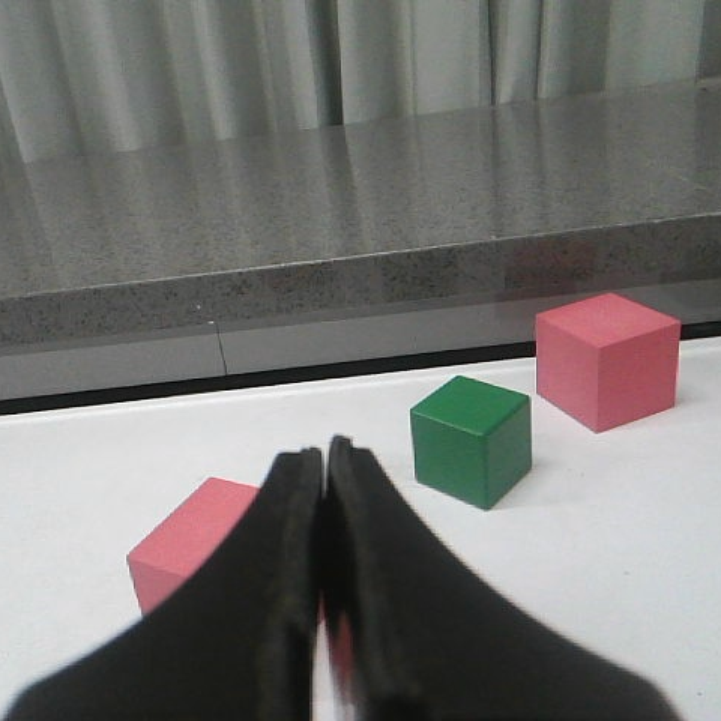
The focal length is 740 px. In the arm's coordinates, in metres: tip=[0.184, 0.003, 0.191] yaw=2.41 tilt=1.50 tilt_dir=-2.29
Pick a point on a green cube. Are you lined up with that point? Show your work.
Green cube: at (473, 424)
Going straight down, the gripper lands: below the image
Error right in the image: about 0.063 m
Error up in the image: about 0.242 m
Image right, in the arm's axes = (cos(yaw), sin(yaw)) = (cos(2.41), sin(2.41)) = (-0.744, 0.668)
Image up, in the arm's axes = (-sin(yaw), cos(yaw)) = (-0.668, -0.744)
Move = error right * image right + error up * image up = 0.063 * (-0.744, 0.668) + 0.242 * (-0.668, -0.744) = (-0.209, -0.138) m
Goal = tip + move = (0.184, 0.003) + (-0.209, -0.138) = (-0.025, -0.135) m
Distance to move = sqrt((-0.209)^2 + (-0.138)^2) = 0.250 m
Lined up (within 0.02 m)? 0.250 >= 0.02, so no
